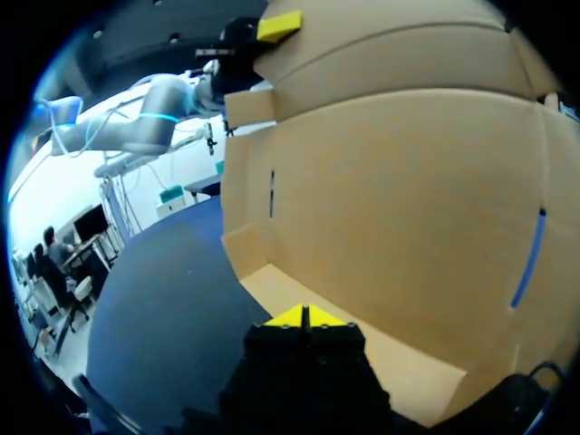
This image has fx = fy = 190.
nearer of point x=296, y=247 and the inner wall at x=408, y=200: The inner wall at x=408, y=200.
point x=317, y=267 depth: 134 mm.
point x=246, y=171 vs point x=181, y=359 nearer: Point x=181, y=359.
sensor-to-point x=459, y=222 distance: 60 mm.
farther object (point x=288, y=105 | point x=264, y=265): Point x=264, y=265.
